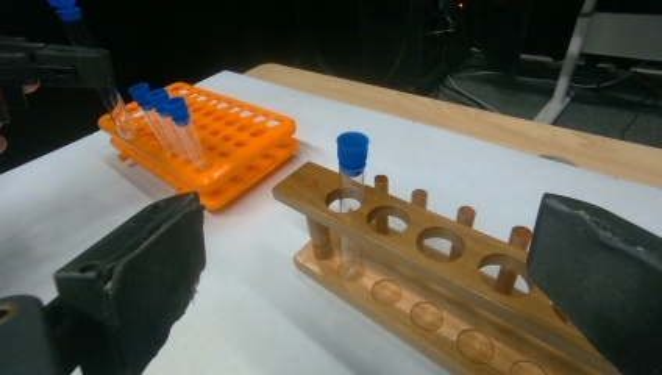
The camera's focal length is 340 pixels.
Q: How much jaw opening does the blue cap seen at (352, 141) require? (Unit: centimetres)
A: 1.4 centimetres
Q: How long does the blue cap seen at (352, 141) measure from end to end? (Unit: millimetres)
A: 22 millimetres
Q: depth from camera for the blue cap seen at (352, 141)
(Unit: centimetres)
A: 17.2 centimetres
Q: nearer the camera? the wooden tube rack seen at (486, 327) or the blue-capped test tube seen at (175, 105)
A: The wooden tube rack
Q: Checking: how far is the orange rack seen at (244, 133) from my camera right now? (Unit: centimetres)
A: 34.9 centimetres
